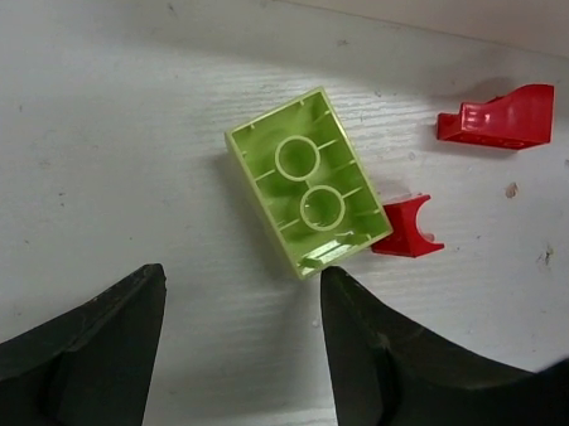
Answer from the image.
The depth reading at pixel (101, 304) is 10.7 centimeters.
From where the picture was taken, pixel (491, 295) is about 17.4 centimeters away.
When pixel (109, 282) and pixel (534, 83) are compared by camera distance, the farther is pixel (534, 83).
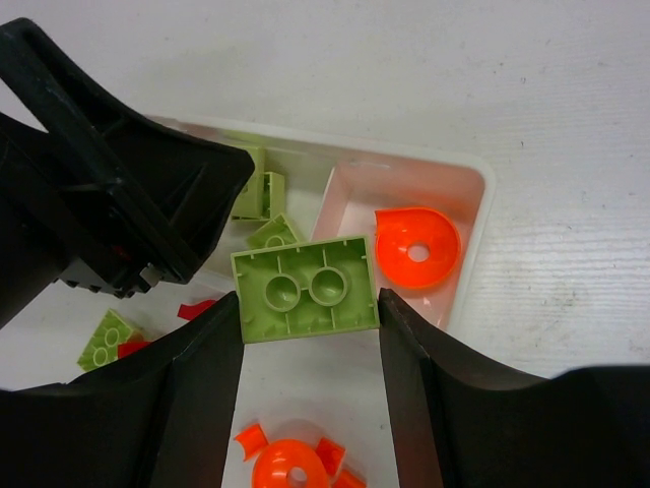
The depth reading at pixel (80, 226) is 13.9 centimeters.
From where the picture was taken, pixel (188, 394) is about 8.6 centimeters away.
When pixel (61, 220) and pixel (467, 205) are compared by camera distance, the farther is pixel (467, 205).
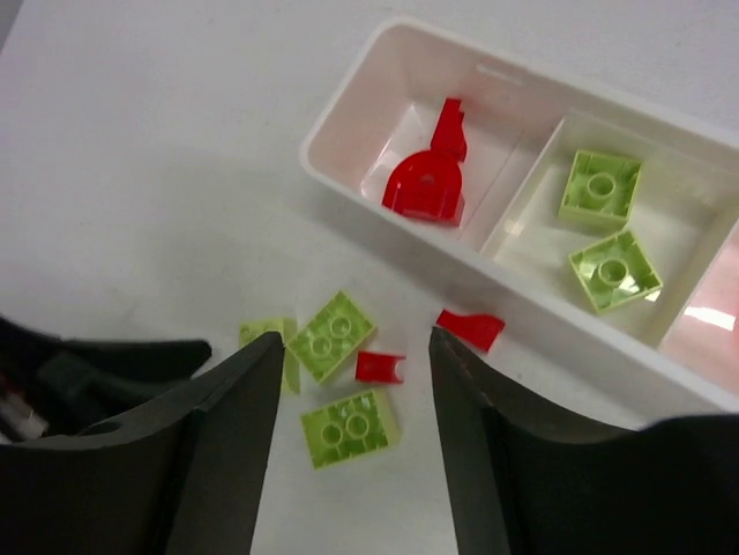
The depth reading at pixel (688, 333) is 22.2 centimeters.
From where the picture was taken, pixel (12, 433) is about 14.6 centimeters away.
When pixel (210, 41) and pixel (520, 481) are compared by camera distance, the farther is pixel (210, 41).
